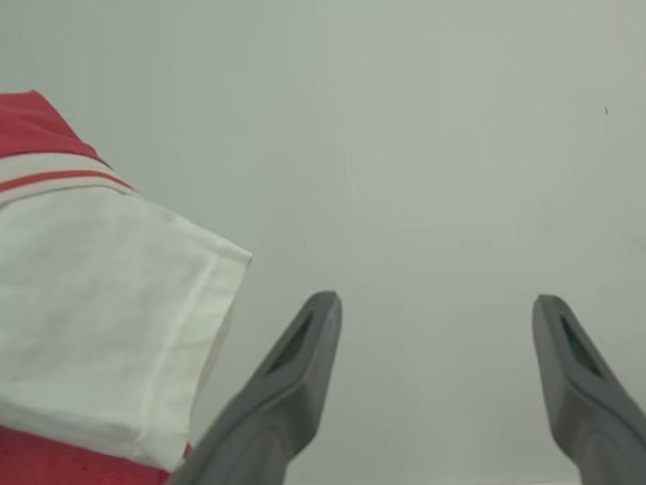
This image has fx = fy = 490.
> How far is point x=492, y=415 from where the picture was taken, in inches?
Its depth is about 26.2 in.
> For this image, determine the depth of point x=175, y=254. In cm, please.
The depth is 23.7 cm.
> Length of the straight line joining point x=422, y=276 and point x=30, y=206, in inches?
approx 20.1 in
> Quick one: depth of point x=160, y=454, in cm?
Roughly 19.3 cm from the viewpoint.
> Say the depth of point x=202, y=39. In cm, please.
69.8 cm, roughly.
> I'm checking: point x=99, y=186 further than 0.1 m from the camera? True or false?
True.
